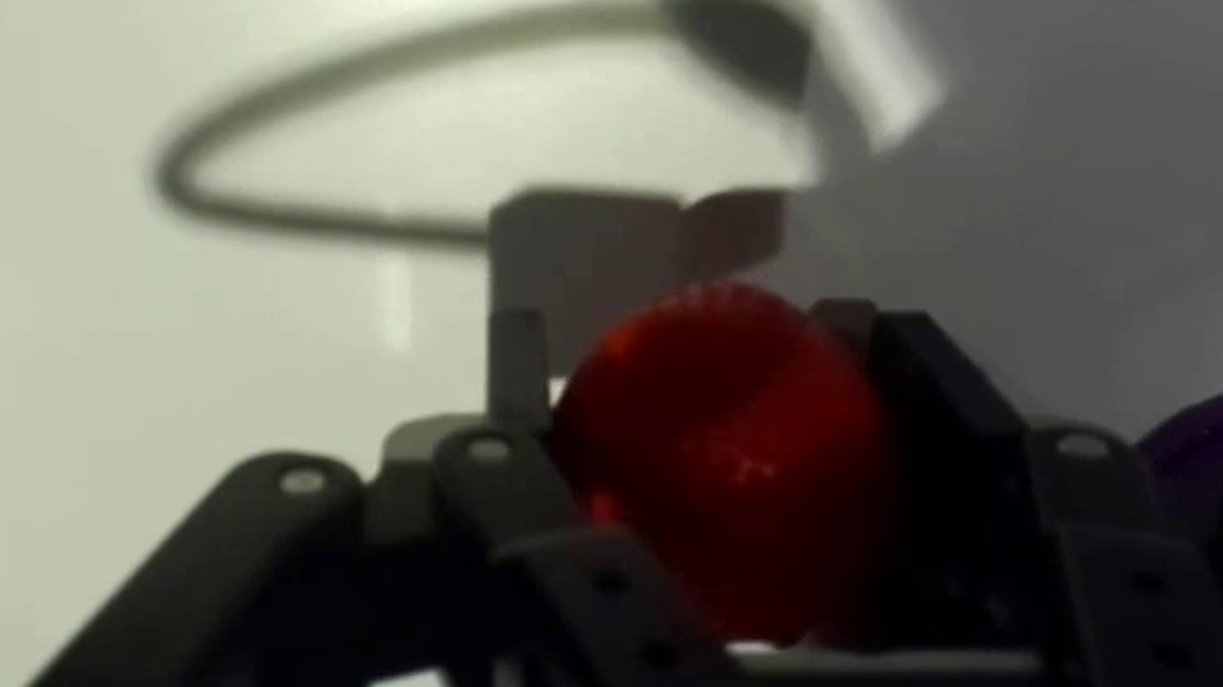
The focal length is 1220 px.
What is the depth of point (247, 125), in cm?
18.8
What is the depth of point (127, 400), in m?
0.209
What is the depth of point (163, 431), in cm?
21.0
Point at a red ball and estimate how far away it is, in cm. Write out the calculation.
Location: (719, 421)
Endpoints: (611, 334), (873, 573)
Size in pixels = sqrt((873 - 611)^2 + (573 - 334)^2) = 355 px
True size: about 4.2 cm
Depth = focal length * true size / size in pixels = 1220 * 4.2 / 355 = 14.4 cm
